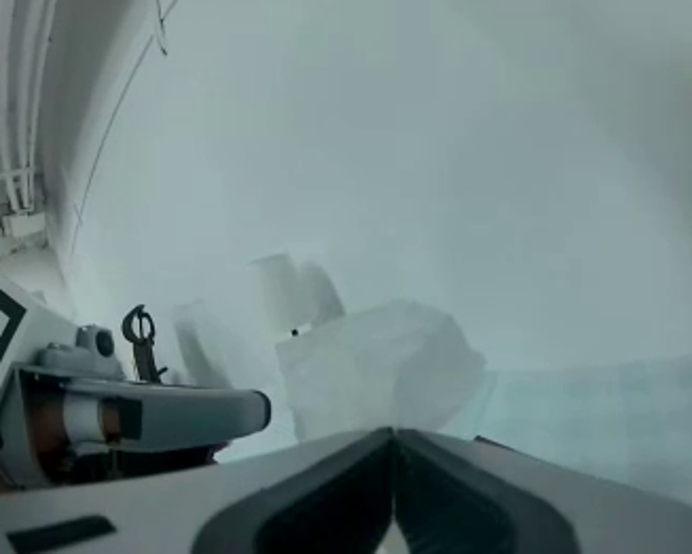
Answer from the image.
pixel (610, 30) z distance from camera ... 31 cm
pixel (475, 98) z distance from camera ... 48 cm
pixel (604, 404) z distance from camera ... 40 cm
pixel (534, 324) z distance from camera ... 54 cm
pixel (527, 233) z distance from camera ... 50 cm
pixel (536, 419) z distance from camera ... 45 cm
